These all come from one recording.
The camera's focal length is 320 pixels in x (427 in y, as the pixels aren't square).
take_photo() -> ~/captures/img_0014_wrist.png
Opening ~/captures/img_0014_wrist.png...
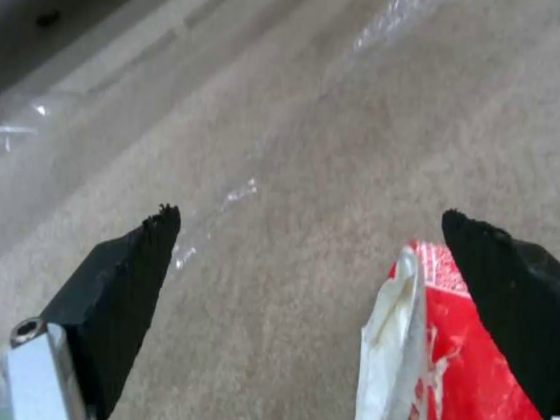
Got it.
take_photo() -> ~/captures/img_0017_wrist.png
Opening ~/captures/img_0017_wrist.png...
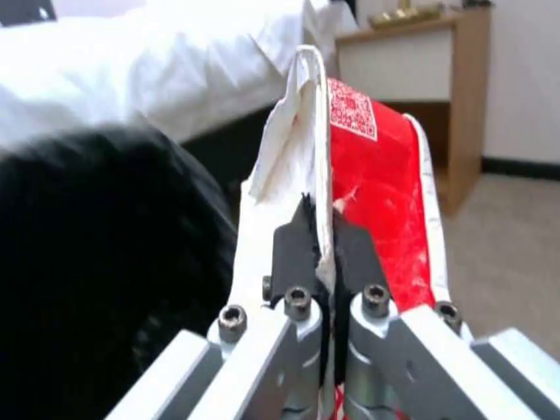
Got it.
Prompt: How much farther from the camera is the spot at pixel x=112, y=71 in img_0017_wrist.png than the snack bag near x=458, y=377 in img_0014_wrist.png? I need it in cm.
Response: 49.5 centimeters

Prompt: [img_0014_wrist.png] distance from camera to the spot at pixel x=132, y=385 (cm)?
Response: 25.0 centimeters

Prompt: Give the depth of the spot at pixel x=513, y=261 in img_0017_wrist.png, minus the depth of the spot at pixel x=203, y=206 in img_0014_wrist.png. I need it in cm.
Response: 46.3 centimeters

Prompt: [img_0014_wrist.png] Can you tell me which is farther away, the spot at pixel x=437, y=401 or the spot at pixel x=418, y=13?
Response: the spot at pixel x=418, y=13

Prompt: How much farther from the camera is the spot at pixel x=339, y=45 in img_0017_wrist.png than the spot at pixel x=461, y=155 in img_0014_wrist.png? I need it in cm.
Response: 83.0 centimeters

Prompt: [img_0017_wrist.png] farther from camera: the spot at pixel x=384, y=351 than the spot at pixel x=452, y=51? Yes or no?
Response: no

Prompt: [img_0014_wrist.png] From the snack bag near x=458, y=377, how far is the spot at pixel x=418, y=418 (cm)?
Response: 2.9 centimeters

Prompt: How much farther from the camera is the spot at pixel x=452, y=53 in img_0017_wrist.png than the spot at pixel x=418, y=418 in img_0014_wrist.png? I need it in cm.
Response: 70.5 centimeters

